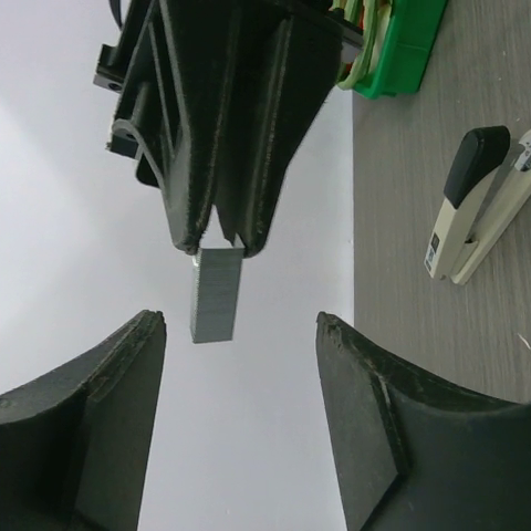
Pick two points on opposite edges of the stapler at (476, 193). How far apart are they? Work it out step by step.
Actual size ≈ 12.8 cm
Edge pixels: (425, 263), (516, 141)
Size in pixels = √((516 − 425)² + (263 − 141)²) = 152 px
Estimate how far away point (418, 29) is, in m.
0.480
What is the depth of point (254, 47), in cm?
14.3
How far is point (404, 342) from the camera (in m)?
0.512
